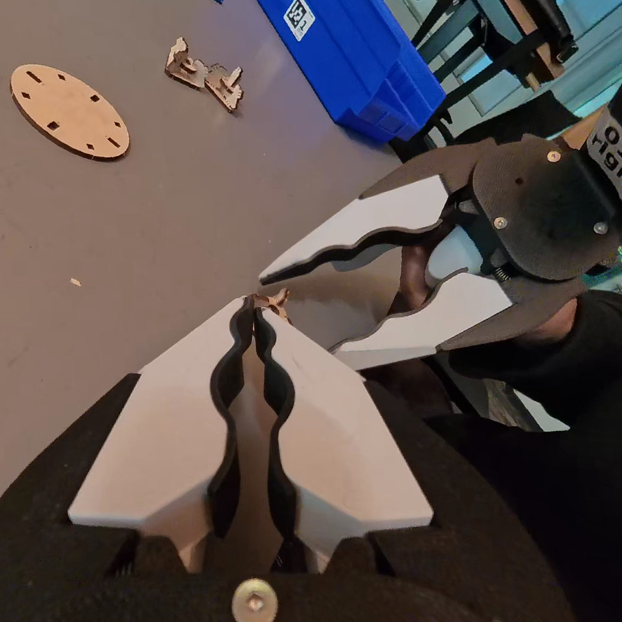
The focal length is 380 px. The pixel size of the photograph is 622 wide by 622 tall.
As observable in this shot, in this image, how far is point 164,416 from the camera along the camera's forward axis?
3.11 inches

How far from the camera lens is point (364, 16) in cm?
47.1

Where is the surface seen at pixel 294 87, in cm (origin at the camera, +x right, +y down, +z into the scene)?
(-2.5, -25.4, 47.2)

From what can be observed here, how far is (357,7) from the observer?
472mm

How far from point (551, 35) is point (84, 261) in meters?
1.757

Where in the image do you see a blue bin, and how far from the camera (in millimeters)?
(334, 14), 490 millimeters

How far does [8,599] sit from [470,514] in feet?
0.238

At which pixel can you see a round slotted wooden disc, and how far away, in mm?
(69, 111), 177 mm

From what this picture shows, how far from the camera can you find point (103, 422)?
0.075 metres

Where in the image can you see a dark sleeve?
(596,380)

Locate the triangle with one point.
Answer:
(276, 301)

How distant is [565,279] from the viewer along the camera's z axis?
0.191 metres

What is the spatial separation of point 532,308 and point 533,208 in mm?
47

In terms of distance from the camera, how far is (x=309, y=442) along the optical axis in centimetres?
7.7

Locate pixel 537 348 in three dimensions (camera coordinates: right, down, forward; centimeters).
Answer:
(14.1, 2.7, 26.5)

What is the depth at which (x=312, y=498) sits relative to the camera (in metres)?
0.066

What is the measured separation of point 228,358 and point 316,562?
0.330ft

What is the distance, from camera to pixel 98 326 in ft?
0.444
